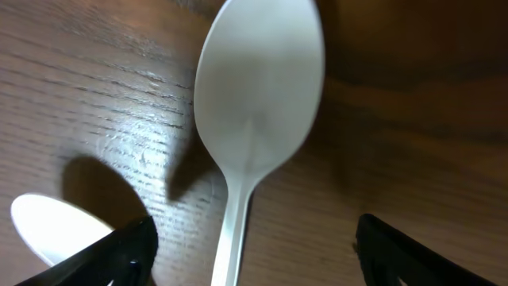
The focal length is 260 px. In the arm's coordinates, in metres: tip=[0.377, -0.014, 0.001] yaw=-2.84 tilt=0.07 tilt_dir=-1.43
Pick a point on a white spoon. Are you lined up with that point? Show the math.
White spoon: pixel (258, 103)
Where the gripper would land: (251, 213)
Gap right in the image ~ 0.003 m
Gap up in the image ~ 0.049 m
Image right, in the arm's axes = (cos(yaw), sin(yaw)) = (cos(-2.84), sin(-2.84)) = (-0.955, -0.297)
Image up, in the arm's axes = (-sin(yaw), cos(yaw)) = (0.297, -0.955)
Move = gap right * image right + gap up * image up = 0.003 * (-0.955, -0.297) + 0.049 * (0.297, -0.955) = (0.012, -0.048) m
Target = tip + move = (0.377, -0.014) + (0.012, -0.048) = (0.389, -0.062) m
Distance to move = sqrt(0.012**2 + (-0.048)**2) = 0.049 m
Lined up (within 0.02 m)? 0.049 >= 0.02, so no
